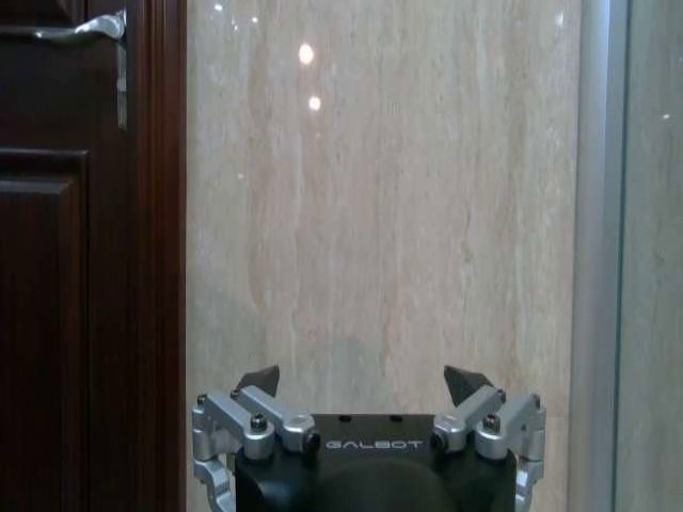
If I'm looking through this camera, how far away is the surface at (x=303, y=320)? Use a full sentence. The camera's distance to the surface at (x=303, y=320) comes out to 0.447 m.
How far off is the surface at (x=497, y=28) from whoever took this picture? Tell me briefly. The surface at (x=497, y=28) sits 0.454 m from the camera.
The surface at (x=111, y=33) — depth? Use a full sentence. In camera coordinates, the surface at (x=111, y=33) has a depth of 0.480 m.
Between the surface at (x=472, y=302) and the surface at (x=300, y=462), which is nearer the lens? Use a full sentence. Of the surface at (x=300, y=462) and the surface at (x=472, y=302), the shallower in depth is the surface at (x=300, y=462).
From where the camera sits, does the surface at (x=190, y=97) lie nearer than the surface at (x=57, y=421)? Yep.
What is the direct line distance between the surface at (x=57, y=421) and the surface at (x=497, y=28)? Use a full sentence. In the real scene, the surface at (x=57, y=421) and the surface at (x=497, y=28) are separated by 0.782 m, point to point.
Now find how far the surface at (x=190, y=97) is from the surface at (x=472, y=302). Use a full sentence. distance from the surface at (x=472, y=302) to the surface at (x=190, y=97) is roughly 0.416 m
